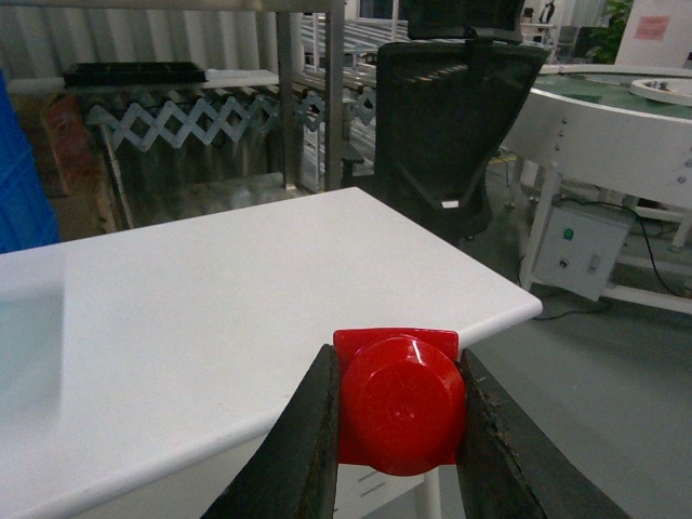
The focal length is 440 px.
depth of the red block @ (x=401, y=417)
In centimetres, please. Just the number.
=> 9
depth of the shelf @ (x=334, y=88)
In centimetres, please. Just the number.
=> 114
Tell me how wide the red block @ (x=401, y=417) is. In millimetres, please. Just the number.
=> 25
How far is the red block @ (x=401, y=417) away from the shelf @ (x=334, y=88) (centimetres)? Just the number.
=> 117
